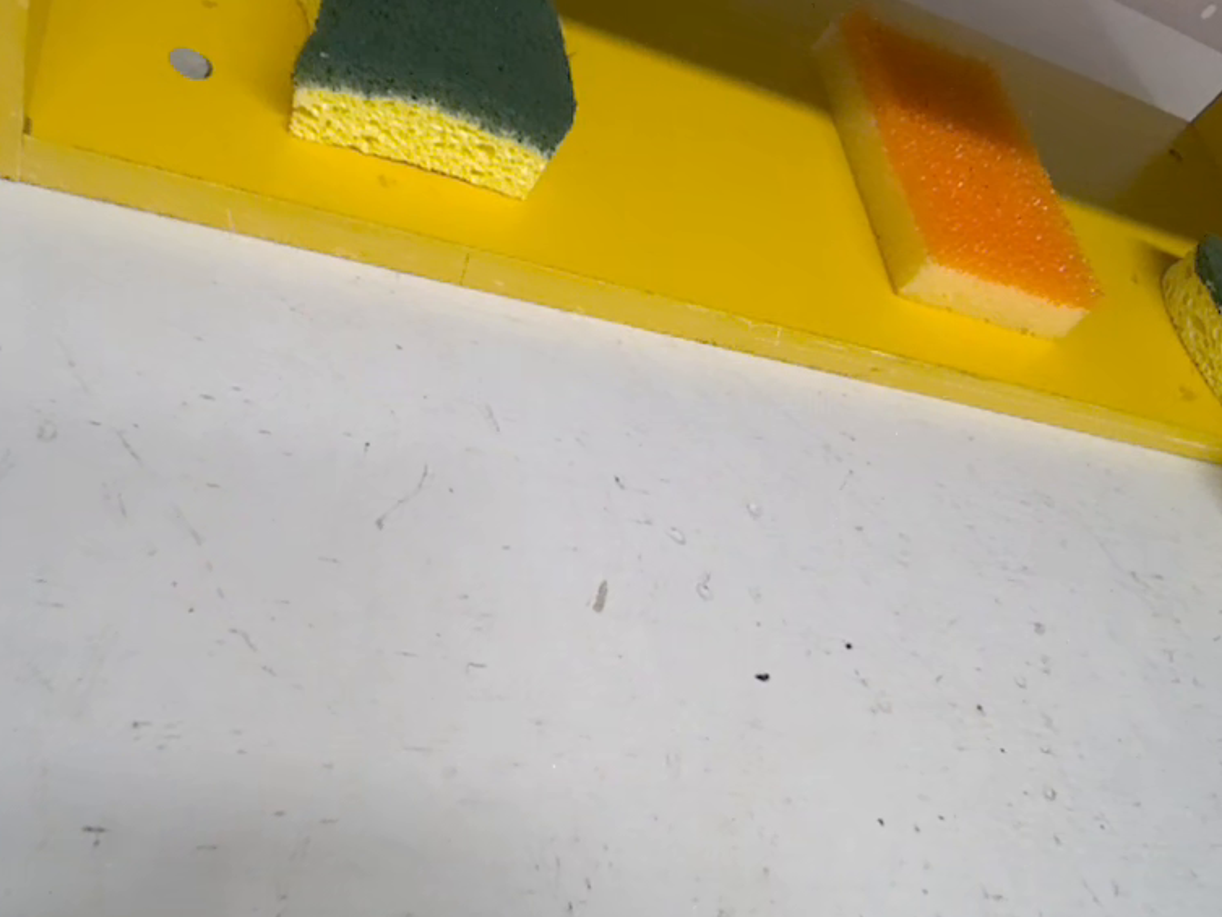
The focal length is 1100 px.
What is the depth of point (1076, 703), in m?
0.295
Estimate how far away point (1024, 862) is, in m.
0.259
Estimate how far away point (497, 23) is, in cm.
28.0
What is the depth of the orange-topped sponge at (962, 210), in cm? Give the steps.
Physical size ≈ 12.2 cm
Edges: (870, 12), (1018, 332)
Size in pixels = sqrt((1018 - 870)^2 + (332 - 12)^2) = 353 px
Distance = focal length * physical size / size in pixels = 1100 * 12.2 / 353 = 38.0 cm
